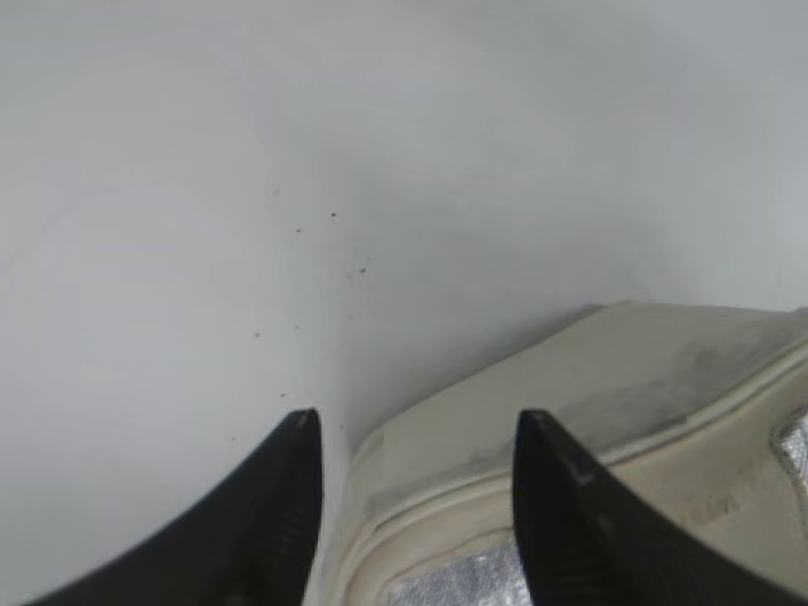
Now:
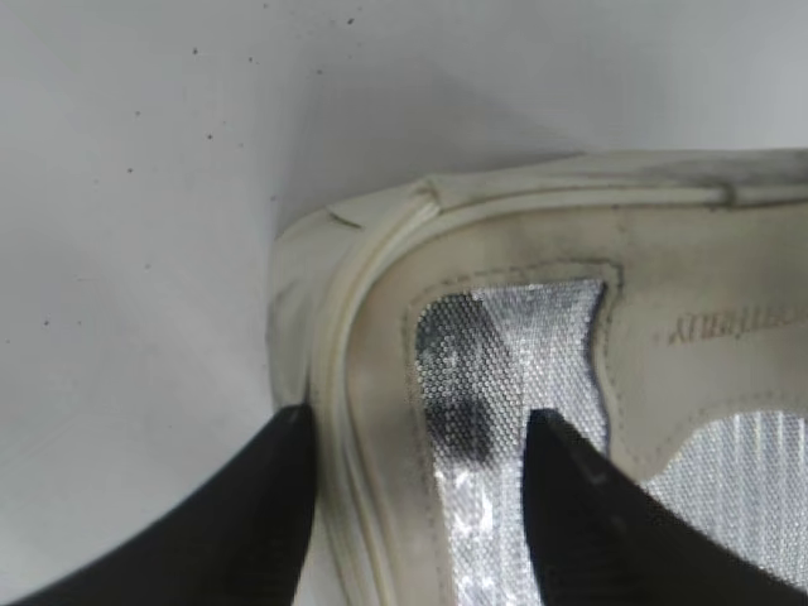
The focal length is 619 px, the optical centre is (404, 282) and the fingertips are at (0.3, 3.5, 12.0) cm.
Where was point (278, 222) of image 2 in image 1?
[350, 440]
